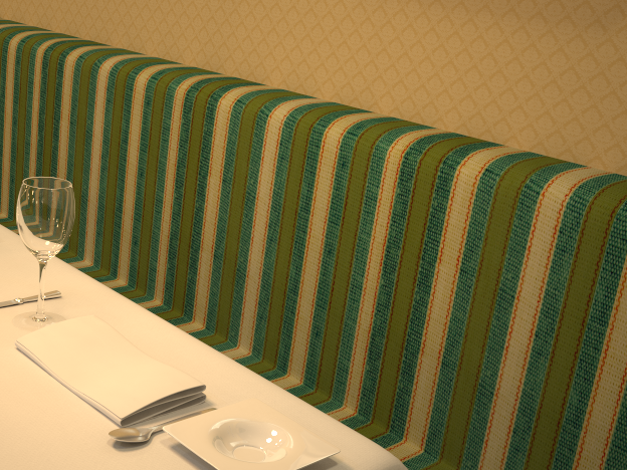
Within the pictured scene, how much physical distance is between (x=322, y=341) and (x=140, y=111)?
2.98ft

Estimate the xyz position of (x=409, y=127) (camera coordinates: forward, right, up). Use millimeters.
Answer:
(2072, 220, 249)

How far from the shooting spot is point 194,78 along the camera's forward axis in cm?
248

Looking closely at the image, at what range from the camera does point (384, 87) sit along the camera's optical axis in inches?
86.3

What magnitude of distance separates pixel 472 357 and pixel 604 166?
469mm

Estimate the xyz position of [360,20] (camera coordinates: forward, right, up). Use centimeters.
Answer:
(222, 11, 53)

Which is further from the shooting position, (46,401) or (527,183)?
(527,183)

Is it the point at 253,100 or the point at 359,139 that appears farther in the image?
the point at 253,100

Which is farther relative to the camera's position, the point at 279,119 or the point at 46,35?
the point at 46,35

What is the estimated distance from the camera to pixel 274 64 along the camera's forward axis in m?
2.44

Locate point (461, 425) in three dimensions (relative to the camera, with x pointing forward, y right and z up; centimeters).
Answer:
(192, 31, -40)

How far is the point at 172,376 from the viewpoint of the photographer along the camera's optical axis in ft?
3.97

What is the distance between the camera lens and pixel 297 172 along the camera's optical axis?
85.4 inches

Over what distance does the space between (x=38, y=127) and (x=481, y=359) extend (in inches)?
71.2

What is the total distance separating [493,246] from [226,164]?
82 centimetres

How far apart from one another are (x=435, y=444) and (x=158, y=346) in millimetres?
844

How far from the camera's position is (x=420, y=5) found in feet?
6.87

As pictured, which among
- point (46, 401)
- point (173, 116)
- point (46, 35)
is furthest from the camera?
point (46, 35)

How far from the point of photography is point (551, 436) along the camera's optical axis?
1.78 metres

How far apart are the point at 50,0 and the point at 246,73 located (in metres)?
1.08

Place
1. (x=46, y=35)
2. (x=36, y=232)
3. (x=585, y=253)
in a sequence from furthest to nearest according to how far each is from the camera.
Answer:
(x=46, y=35) > (x=585, y=253) > (x=36, y=232)

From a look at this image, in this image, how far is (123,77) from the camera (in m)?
2.63

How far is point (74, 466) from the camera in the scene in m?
1.02
